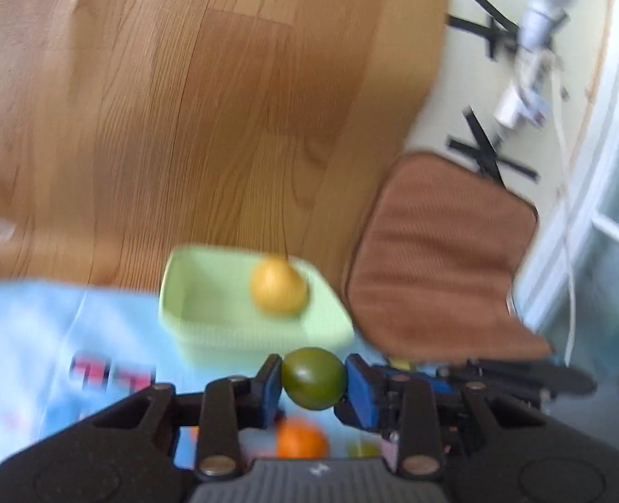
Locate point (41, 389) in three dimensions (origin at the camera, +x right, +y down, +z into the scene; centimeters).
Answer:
(-21.3, 10.1, 19.2)

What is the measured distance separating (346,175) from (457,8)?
0.944 ft

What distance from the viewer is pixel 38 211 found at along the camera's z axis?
0.319 m

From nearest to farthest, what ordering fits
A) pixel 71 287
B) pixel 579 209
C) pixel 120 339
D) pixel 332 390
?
1. pixel 332 390
2. pixel 120 339
3. pixel 71 287
4. pixel 579 209

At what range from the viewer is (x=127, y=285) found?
1.181 ft

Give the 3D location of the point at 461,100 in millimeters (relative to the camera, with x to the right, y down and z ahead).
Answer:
(206, -212, 409)

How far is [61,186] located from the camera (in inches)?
12.45

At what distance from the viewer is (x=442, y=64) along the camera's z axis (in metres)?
0.376

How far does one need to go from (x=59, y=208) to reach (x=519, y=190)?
684 mm

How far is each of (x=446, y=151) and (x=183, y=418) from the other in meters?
0.461

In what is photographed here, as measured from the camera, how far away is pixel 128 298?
33.6 centimetres

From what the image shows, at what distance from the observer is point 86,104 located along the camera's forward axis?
28.2 centimetres

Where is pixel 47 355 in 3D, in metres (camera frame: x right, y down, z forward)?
(-0.229, 0.083, 0.224)

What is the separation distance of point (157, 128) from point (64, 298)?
205mm

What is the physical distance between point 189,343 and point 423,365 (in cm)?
25.7

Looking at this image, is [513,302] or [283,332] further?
[513,302]

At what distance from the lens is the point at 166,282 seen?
0.990 ft

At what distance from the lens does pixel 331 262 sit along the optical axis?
0.470 meters

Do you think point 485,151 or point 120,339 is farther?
point 485,151

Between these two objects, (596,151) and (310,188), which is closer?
(310,188)

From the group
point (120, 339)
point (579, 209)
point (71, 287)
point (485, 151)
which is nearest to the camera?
point (120, 339)

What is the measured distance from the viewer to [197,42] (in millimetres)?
284

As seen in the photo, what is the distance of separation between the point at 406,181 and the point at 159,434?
418 mm
